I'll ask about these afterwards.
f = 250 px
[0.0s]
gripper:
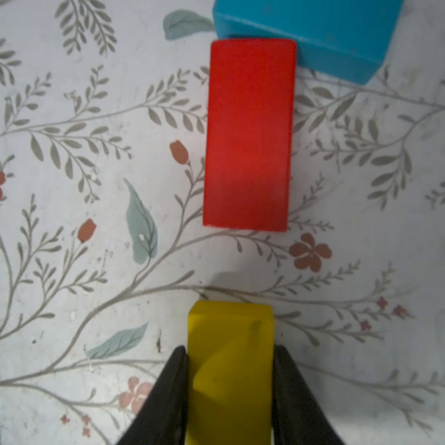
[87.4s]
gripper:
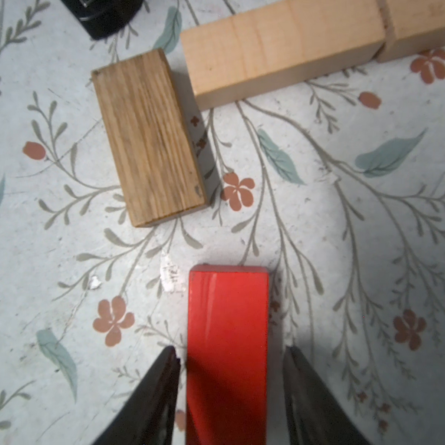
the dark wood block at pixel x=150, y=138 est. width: 0.030 m
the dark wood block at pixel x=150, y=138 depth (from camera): 0.096 m
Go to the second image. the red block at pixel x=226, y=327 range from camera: 0.087 m
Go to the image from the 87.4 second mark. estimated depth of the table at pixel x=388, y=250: 0.106 m
